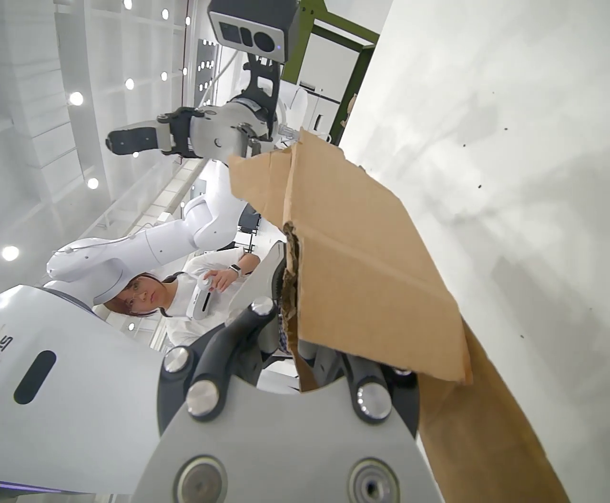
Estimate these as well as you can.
Prompt: Can you tell how far point [479, 183] is from the camera? Round it.
Response: approximately 8 inches

Prompt: quick q: point [223, 192] under 9.8 inches from the cam? Return a boolean.
Response: false

Prompt: Distance to point [82, 319] exceeds distance to point [421, 175] by how much? Round it.
Response: approximately 3 inches

Prompt: Please give distance of point [57, 206] from point [223, 192]. Round it.
Response: approximately 189 inches

Prompt: Tell me the distance between the camera and point [51, 223]. Round it.
Response: approximately 134 inches

Prompt: the depth at point [57, 206]? Round it.
Response: approximately 136 inches

Prompt: Quick check: how far is point [51, 223] from point [70, 157]? Round it.
Response: approximately 44 inches

